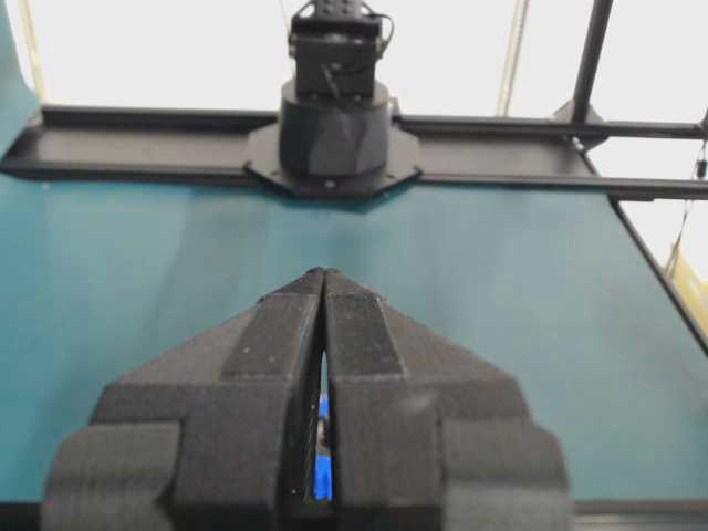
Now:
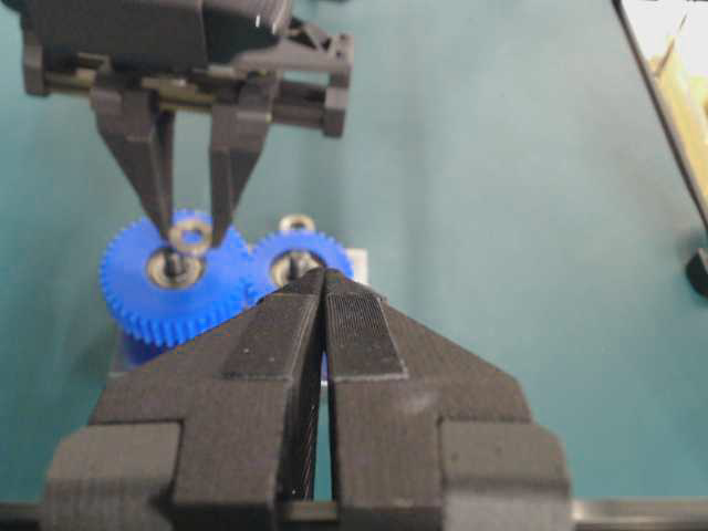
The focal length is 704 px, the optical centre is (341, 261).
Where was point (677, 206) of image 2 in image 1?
[702, 375]
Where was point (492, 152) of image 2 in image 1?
[513, 333]
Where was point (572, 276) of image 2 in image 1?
[605, 444]
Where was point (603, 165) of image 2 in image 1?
[622, 341]
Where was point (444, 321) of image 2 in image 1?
hidden
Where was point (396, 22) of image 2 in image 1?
[413, 228]
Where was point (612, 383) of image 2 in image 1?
out of view
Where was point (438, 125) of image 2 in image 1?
[459, 311]
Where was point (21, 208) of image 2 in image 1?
[64, 394]
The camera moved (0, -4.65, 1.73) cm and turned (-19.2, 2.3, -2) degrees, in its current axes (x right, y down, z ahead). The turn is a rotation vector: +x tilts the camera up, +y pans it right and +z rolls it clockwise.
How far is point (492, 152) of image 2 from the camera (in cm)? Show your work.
In image 1: (513, 333)
Lens distortion: small
Without the rotation = (513, 333) rotated by (19.2, -2.3, 2) degrees = (488, 100)
Shift in y = 100 − 152 = -52 px
Pixels from centre = 100 − 261 = -161 px
Depth = (focal length × move down − pixels from centre × move ahead) ÷ shift = (704 × (-4.65) − (-161) × 1.73) ÷ (-52) = (-3273.6 − (-278.53)) ÷ (-52) = -2995.07 ÷ (-52) = 57.6 cm
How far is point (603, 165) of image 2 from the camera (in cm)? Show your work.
In image 1: (622, 341)
Lens distortion: small
Without the rotation = (622, 341) rotated by (19.2, -2.3, 2) degrees = (595, 112)
Shift in y = 112 − 165 = -53 px
Pixels from centre = 112 − 261 = -149 px
Depth = (focal length × move down − pixels from centre × move ahead) ÷ shift = (704 × (-4.65) − (-149) × 1.73) ÷ (-53) = (-3273.6 − (-257.77)) ÷ (-53) = -3015.83 ÷ (-53) = 56.9 cm
